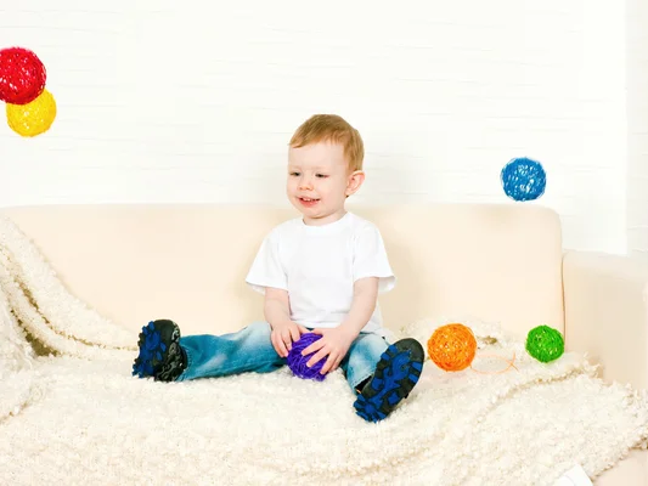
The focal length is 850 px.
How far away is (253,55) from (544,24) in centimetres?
90

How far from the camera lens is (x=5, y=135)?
2.48 m

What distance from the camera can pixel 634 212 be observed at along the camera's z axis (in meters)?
2.62

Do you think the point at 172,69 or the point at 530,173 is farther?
the point at 172,69

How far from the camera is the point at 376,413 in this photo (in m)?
1.48

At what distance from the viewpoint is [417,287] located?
2.15 m

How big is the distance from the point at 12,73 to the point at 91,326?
71cm

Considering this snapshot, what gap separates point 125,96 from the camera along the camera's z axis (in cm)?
250

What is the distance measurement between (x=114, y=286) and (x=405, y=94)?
1061mm

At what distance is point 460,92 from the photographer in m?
2.61

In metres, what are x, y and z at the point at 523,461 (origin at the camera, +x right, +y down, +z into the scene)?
(0.35, 0.39, 1.50)

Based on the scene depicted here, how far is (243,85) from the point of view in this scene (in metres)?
2.54

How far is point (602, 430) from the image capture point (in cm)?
153

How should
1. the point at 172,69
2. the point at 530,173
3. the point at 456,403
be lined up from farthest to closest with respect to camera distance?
1. the point at 172,69
2. the point at 530,173
3. the point at 456,403

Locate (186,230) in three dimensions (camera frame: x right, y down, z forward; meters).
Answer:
(-0.35, -0.03, 2.16)

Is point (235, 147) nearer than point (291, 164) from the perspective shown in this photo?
No

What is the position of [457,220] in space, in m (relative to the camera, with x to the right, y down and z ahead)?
(0.35, -0.06, 2.18)

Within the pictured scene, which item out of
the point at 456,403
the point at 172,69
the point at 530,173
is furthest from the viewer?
the point at 172,69

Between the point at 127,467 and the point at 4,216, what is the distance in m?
0.89

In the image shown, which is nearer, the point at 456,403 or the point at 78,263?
the point at 456,403

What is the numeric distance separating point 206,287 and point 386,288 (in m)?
0.49

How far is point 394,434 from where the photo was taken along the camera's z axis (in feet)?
4.78

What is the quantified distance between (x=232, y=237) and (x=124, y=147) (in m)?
0.57
